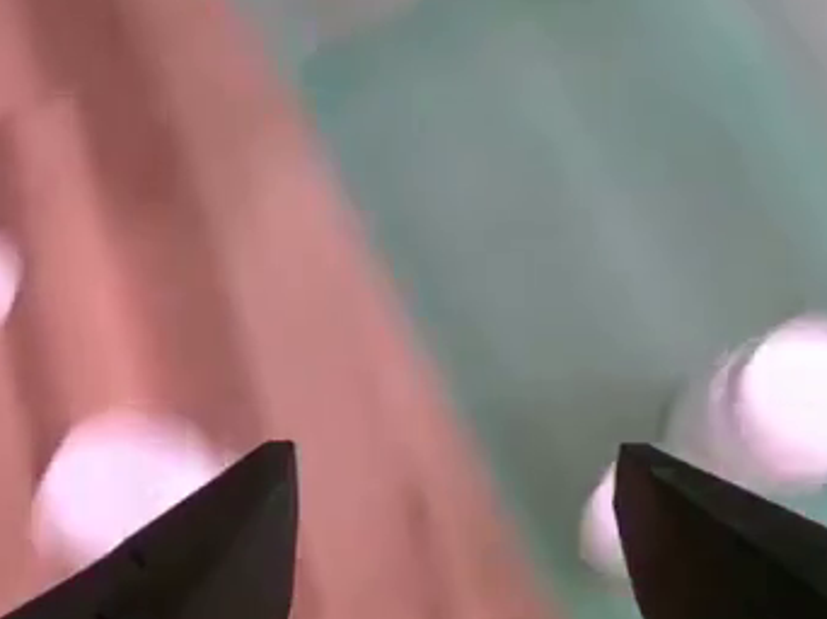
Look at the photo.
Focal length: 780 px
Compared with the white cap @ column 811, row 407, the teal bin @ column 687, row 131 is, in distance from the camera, farther.
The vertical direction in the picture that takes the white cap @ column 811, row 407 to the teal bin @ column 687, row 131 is up.
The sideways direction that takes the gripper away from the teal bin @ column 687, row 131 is left.
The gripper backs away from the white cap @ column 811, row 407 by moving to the left.
